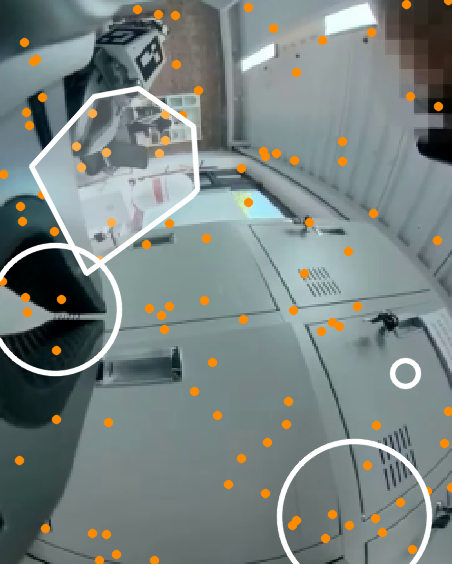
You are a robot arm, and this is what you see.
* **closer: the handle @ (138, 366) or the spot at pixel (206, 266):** the handle @ (138, 366)
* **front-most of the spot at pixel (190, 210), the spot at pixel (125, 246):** the spot at pixel (125, 246)
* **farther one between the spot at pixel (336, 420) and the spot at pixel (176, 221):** the spot at pixel (176, 221)
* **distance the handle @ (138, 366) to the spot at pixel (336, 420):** 0.251 m
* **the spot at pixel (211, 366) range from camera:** 0.210 m
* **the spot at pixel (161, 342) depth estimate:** 0.226 m
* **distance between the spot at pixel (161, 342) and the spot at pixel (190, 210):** 2.395 m
